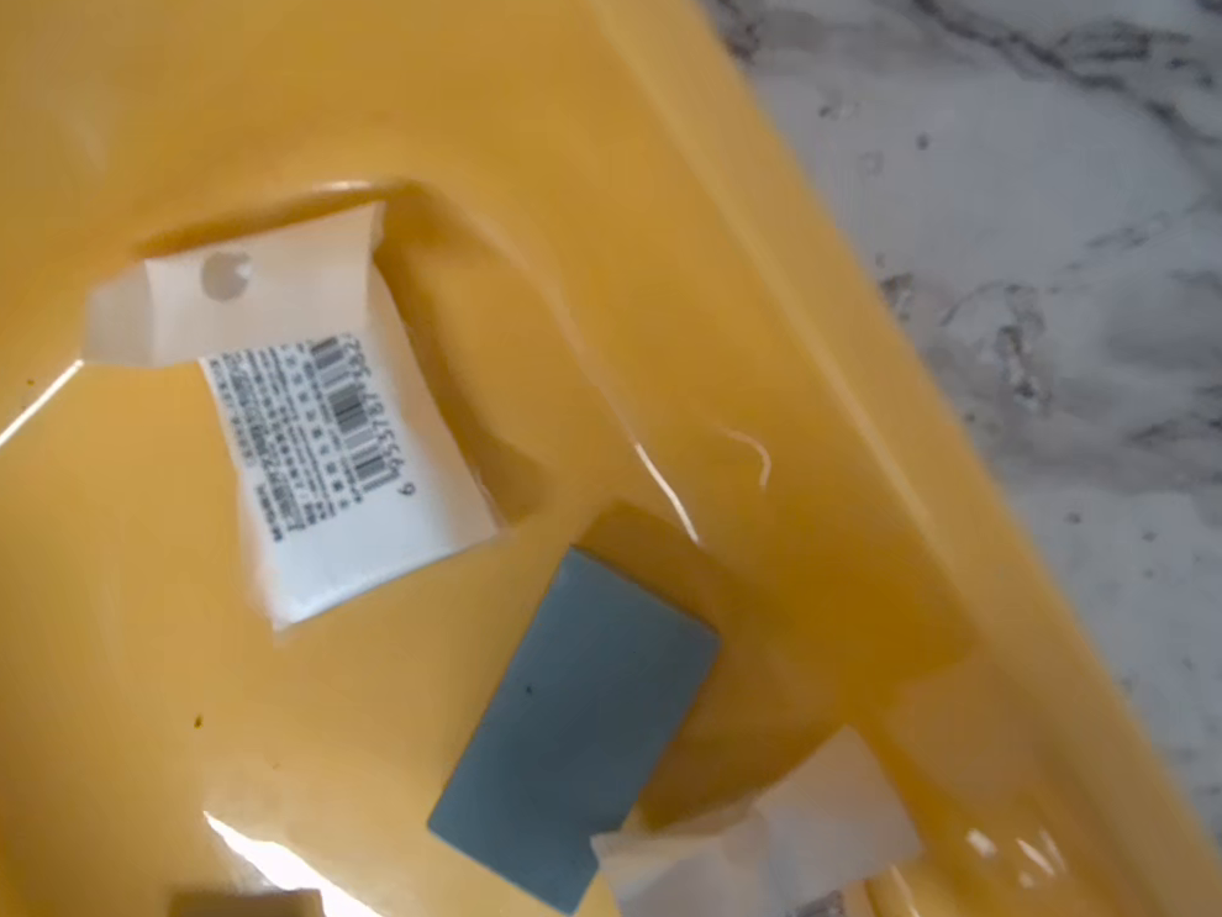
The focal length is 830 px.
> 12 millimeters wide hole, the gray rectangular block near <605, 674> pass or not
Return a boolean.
false
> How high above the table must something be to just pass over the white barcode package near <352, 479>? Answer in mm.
19 millimeters
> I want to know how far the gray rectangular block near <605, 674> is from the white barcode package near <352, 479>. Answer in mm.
44 millimeters
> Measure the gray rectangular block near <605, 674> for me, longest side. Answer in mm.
44 millimeters
